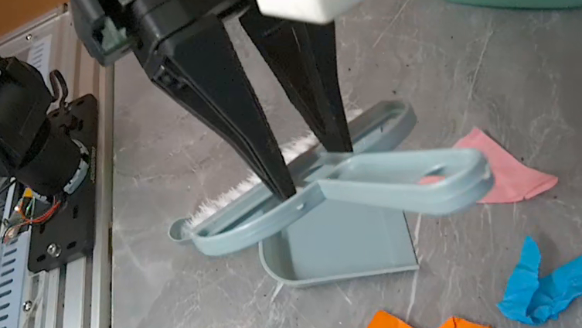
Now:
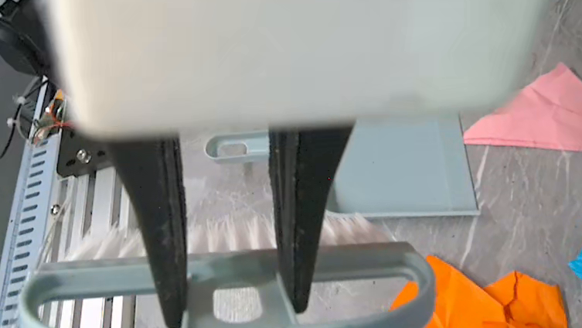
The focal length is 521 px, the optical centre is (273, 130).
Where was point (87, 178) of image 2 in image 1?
[58, 271]
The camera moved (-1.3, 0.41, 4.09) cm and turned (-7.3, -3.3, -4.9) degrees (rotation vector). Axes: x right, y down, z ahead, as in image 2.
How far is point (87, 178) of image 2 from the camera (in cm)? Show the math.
Match in image 1: (58, 271)
Lens distortion: small, but non-square pixels can throw off triangulation
Depth ~ 48.4 cm
